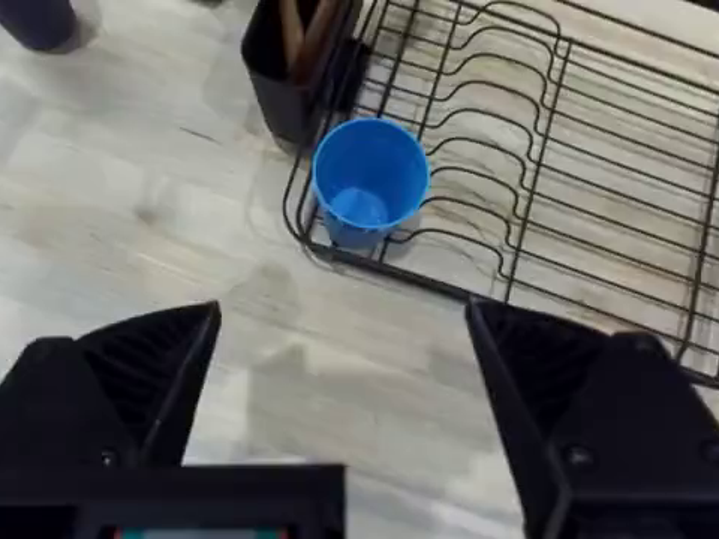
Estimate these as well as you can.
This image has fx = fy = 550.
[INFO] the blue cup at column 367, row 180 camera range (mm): 445
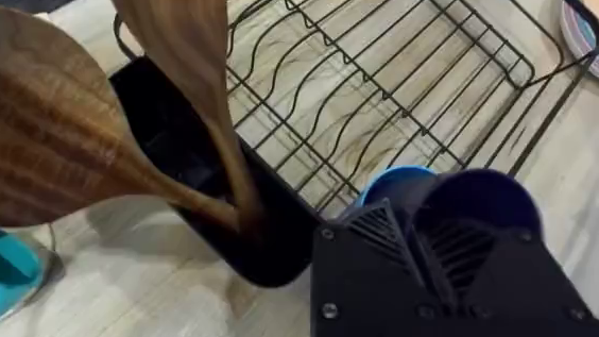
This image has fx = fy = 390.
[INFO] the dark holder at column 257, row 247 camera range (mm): 269
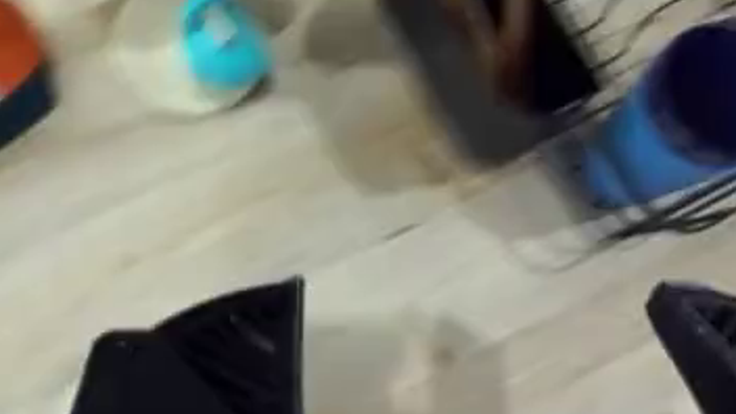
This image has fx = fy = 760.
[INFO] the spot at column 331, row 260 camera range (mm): 494
